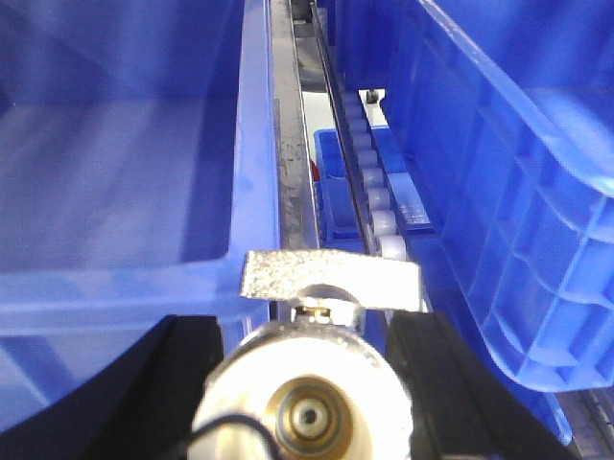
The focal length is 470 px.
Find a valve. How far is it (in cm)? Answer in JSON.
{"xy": [307, 417], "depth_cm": 8.8}
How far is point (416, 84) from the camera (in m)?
0.45
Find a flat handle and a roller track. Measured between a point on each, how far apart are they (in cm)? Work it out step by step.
Flat handle: at (331, 280), depth ≈ 12.2 cm
Roller track: at (369, 187), depth ≈ 49.6 cm
Offset across the image ≈ 8.0 cm
Depth offset = 49.6 − 12.2 = 37.4 cm
Distance = √(offset across the image² + depth offset²) = √(8.0² + 37.4²) = 38.2 cm
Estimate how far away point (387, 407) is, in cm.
8.5
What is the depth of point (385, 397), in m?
0.09
